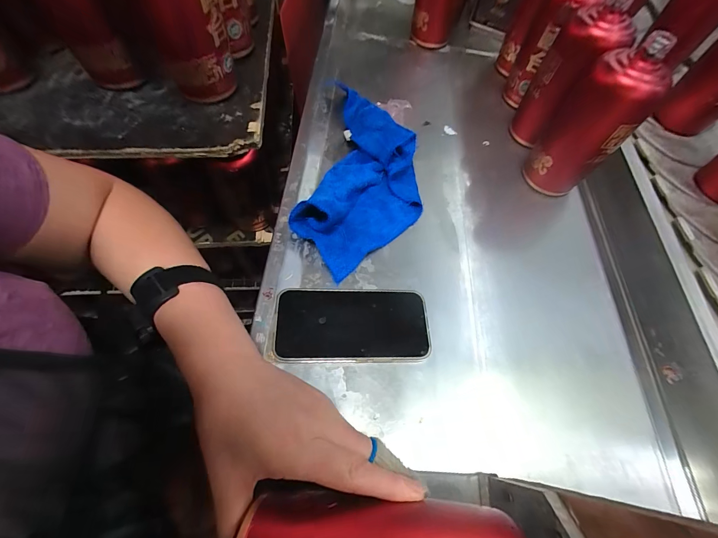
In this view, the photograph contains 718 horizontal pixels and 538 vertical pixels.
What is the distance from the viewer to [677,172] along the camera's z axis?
0.468m

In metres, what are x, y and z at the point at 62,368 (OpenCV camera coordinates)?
(-0.174, 0.058, 0.186)

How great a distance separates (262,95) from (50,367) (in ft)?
1.228

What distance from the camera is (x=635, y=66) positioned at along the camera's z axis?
33.1 cm

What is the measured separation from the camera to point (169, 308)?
25.0cm

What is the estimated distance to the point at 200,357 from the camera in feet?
0.742

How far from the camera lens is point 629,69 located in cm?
33.5

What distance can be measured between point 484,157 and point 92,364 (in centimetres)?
51.8

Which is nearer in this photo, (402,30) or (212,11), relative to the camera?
(212,11)

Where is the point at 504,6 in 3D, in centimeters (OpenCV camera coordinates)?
(27.5, -49.7, 60.0)

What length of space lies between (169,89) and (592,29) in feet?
1.721

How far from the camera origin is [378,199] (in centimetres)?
41.9

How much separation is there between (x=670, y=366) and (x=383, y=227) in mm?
362

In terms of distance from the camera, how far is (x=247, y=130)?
393 mm

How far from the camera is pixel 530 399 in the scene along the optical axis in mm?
490

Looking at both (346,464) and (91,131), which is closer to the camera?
(346,464)

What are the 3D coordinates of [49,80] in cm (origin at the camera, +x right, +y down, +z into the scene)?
(-39.4, -24.0, 40.4)

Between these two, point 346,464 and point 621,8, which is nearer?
point 346,464

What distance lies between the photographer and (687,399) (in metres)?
0.343

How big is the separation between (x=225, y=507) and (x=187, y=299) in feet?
0.481

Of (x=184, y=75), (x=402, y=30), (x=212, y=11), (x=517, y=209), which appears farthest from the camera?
(x=402, y=30)

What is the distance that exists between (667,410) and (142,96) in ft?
2.412

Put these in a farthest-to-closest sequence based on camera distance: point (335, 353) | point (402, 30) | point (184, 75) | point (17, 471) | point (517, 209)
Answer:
1. point (402, 30)
2. point (517, 209)
3. point (184, 75)
4. point (335, 353)
5. point (17, 471)
